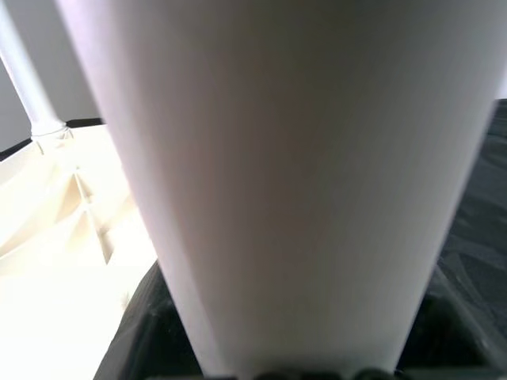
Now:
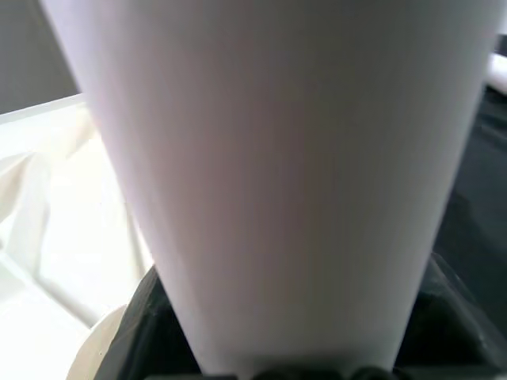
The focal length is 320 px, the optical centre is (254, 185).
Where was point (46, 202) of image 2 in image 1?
hidden
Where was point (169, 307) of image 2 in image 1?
on the gripper
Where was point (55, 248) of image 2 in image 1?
hidden
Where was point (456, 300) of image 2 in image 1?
on the gripper
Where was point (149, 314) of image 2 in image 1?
on the gripper
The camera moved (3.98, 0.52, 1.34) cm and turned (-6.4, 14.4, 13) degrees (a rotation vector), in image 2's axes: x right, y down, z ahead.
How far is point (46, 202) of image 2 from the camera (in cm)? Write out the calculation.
In image 1: hidden, so can't triangulate
Estimated depth ~ 25.3 cm
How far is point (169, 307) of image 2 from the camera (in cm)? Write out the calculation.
In image 1: it moves with the camera, so can't triangulate
Estimated depth ~ 6.3 cm
